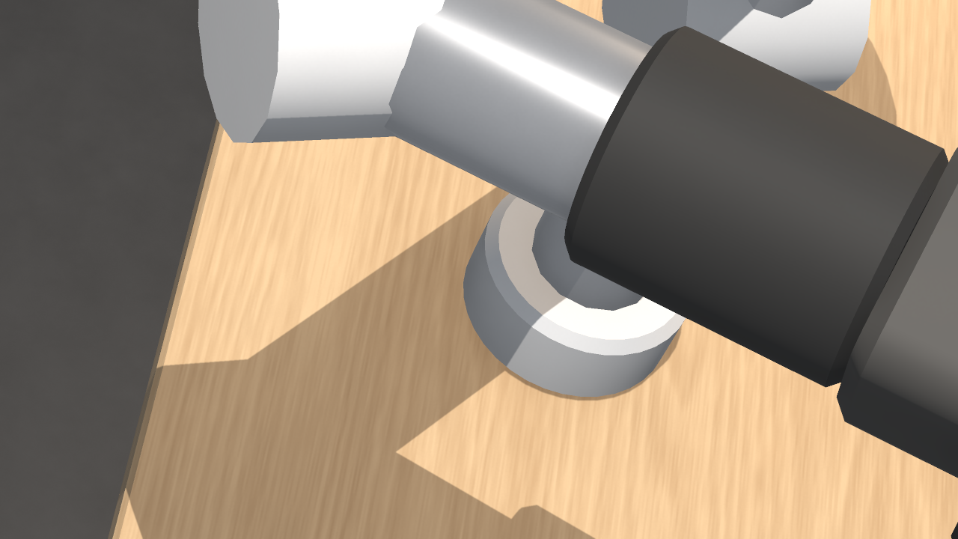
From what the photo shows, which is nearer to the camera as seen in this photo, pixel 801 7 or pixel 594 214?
pixel 594 214

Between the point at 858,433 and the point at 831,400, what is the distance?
16mm

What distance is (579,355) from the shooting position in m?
1.01

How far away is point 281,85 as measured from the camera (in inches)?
26.22

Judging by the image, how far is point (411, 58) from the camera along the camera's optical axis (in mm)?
675

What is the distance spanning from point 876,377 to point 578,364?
0.38 meters

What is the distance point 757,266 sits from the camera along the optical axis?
25.68 inches

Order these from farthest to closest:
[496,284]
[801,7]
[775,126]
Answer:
[496,284] → [801,7] → [775,126]

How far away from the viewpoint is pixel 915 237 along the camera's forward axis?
652mm

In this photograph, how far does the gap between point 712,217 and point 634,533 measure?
373 millimetres

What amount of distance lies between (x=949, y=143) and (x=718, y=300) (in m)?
0.53

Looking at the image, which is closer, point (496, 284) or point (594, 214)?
point (594, 214)

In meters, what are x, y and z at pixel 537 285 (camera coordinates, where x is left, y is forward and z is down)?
(-0.021, 1.018, 0.006)

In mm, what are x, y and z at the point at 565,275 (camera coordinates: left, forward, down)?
(-31, 1012, 2)

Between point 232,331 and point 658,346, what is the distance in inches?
6.00

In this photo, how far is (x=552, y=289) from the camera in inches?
40.13

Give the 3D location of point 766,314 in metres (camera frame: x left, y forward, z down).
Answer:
(-0.066, 0.658, 0.010)

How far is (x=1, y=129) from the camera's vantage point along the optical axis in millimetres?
2153

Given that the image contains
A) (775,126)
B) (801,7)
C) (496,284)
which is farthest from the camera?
(496,284)

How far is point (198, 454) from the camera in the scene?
976mm

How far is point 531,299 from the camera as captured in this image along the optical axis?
3.327 feet

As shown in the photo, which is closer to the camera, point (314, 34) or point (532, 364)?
point (314, 34)

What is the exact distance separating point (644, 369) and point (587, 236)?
0.37 metres
